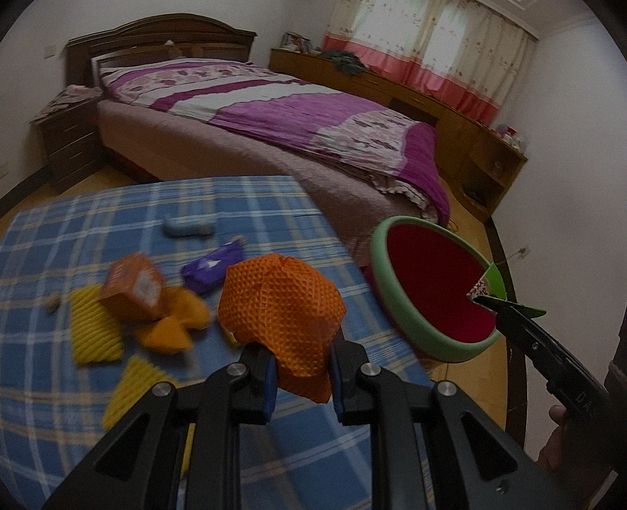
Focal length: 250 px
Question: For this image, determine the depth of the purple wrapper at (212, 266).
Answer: About 23.5cm.

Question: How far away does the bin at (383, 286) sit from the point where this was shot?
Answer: Around 27.8cm.

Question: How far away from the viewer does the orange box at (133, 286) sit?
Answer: About 16.0cm.

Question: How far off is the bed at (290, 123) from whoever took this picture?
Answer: Looks like 77.0cm.

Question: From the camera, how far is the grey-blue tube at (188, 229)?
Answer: That's 27.6cm.

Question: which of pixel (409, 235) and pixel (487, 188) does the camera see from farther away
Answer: Pixel (487, 188), I'd say.

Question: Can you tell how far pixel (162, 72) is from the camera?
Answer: Looks like 114.0cm.

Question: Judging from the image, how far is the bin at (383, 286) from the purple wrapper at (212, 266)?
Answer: ~18.8cm

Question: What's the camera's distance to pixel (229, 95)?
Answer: The depth is 105.8cm.

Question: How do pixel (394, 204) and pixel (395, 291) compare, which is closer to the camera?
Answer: Should be pixel (395, 291).

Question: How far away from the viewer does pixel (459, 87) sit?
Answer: Maybe 213.8cm.

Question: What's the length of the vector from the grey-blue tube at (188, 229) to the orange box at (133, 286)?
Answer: It comes to 12.9cm.

